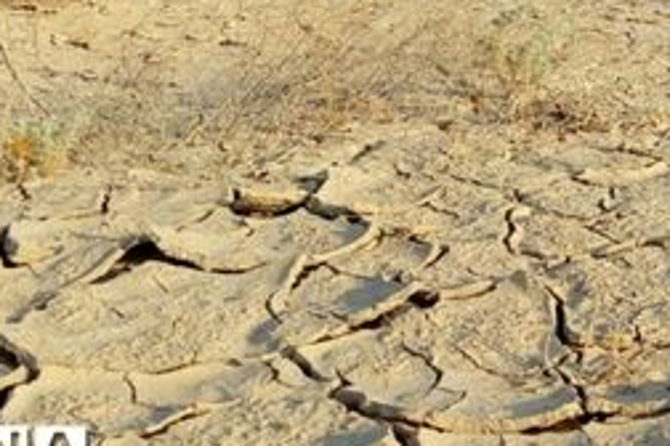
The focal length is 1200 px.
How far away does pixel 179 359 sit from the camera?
7.24 feet

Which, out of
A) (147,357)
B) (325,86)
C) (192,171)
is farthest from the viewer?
(325,86)

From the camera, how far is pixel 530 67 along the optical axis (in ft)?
11.6

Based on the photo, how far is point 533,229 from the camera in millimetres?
2627

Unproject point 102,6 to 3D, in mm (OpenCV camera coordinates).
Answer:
(-1077, -1018, 5806)

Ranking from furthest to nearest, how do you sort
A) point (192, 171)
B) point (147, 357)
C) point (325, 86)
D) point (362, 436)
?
point (325, 86) → point (192, 171) → point (147, 357) → point (362, 436)

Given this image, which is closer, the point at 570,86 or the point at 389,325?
the point at 389,325

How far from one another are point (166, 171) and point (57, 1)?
3.02 metres

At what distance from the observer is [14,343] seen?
2.28 metres

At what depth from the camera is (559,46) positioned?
393 centimetres

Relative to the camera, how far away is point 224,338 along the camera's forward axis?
228 cm

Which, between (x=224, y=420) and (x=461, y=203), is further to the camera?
(x=461, y=203)

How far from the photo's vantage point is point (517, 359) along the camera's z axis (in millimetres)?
2085

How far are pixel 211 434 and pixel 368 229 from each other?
856 mm

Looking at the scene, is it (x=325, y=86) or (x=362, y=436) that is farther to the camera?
(x=325, y=86)

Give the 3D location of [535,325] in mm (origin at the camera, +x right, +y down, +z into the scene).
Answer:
(368, 189, 2199)

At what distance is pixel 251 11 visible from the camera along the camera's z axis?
5.42 m

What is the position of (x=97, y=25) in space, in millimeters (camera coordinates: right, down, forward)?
(-1021, -864, 5395)

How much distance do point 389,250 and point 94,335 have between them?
2.09ft

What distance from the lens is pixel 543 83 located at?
3665 millimetres

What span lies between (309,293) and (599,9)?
303 cm

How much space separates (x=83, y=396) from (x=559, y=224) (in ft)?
3.60

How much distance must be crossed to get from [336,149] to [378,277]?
2.76 ft
